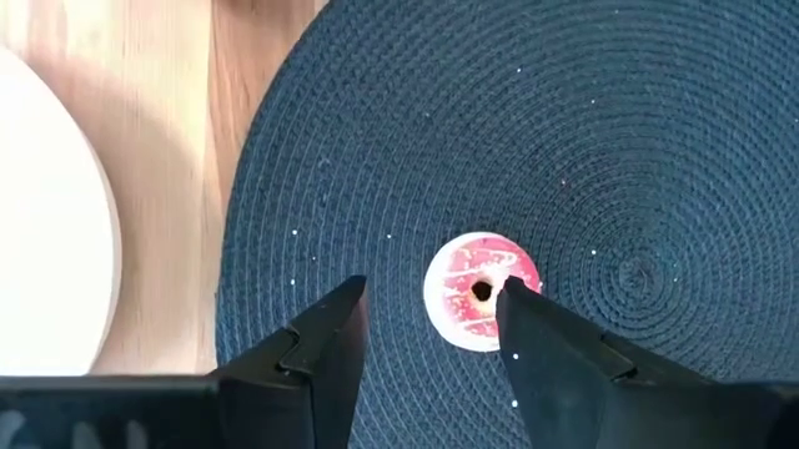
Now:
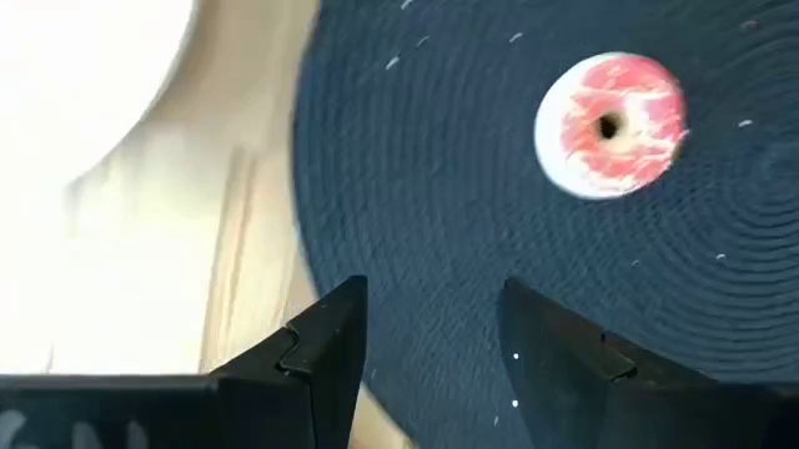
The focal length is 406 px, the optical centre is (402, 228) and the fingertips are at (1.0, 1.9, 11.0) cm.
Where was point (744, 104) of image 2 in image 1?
[586, 239]
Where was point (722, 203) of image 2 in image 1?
[603, 319]
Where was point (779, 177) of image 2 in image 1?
[638, 286]
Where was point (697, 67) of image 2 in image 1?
[539, 223]
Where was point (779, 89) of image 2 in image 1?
[607, 221]
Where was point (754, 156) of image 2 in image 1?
[611, 275]
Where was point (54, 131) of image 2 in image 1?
out of view
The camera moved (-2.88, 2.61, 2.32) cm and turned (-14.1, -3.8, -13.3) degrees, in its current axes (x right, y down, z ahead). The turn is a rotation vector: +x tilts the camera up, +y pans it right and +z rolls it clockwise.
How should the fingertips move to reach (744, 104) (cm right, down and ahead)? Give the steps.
Same point in image 1: (586, 239)
Lens distortion: small
Without the rotation = (586, 239) rotated by (14.1, 3.8, 13.3) degrees = (626, 185)
Disparity in x = 626 − 744 = -118 px
Pixels from centre = 626 − 402 = 224 px
Depth = (focal length × move right − pixels from centre × move ahead) / disparity = (406 × (-2.88) − 224 × 2.32) / (-118) = (-1169.28 − 519.68) / (-118) = -1688.96 / (-118) = 14.3 cm
Right of the camera ≈ 12.2 cm
Down from the camera ≈ -4.5 cm
Offset = (right, down, depth) − fingertips = (12.2, -4.5, 14.3) − (1.0, 1.9, 11.0) = (11.2, -6.4, 3.3) cm
Between the fingers? no
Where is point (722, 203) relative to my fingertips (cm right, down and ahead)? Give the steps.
Same point in image 1: (603, 319)
Lens distortion: small
Without the rotation = (603, 319) rotated by (14.1, 3.8, 13.3) degrees = (614, 266)
Disparity in x = 614 − 722 = -108 px
Pixels from centre = 614 − 402 = 212 px
Depth = (focal length × move right − pixels from centre × move ahead) / disparity = (406 × (-2.88) − 212 × 2.32) / (-108) = (-1169.28 − 491.84) / (-108) = -1661.12 / (-108) = 15.4 cm
Right of the camera ≈ 12.3 cm
Down from the camera ≈ -0.9 cm
Offset = (right, down, depth) − fingertips = (12.3, -0.9, 15.4) − (1.0, 1.9, 11.0) = (11.3, -2.8, 4.4) cm
Between the fingers? no
